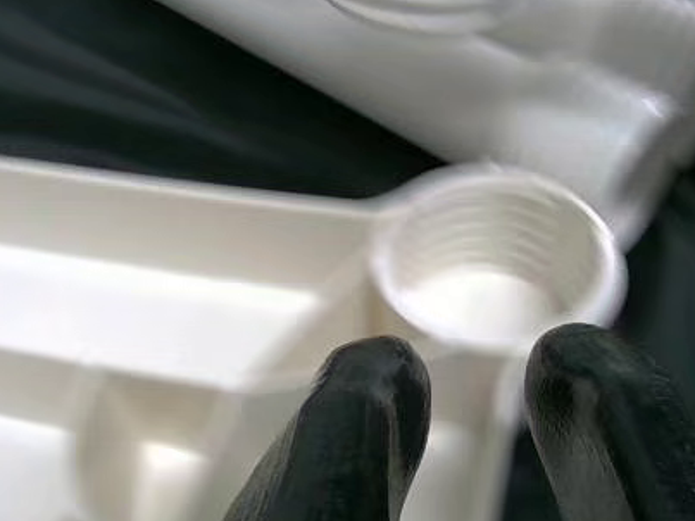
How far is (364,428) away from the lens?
72 mm

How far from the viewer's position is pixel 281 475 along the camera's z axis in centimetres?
6.6

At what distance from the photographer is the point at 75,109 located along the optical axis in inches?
10.83

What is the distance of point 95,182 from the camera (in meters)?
0.200

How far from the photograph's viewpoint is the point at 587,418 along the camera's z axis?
73 mm

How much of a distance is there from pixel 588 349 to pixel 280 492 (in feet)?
0.138

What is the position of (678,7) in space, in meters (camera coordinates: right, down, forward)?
(0.081, -0.062, 0.169)

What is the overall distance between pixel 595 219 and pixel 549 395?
0.240 feet

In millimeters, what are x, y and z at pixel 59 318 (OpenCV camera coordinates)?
(-78, 16, 196)

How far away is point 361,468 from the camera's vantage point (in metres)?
0.066

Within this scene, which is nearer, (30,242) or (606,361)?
(606,361)

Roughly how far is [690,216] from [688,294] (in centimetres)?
3.3

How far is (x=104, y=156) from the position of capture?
25.8 centimetres

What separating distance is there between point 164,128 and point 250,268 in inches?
3.54

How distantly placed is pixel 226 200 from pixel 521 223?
79 millimetres

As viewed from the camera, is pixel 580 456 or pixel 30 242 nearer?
pixel 580 456

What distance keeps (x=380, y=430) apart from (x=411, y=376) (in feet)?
0.070

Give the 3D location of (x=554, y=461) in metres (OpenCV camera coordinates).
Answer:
(0.027, 0.026, 0.087)

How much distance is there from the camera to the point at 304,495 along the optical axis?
2.45 inches

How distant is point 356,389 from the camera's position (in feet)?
0.262
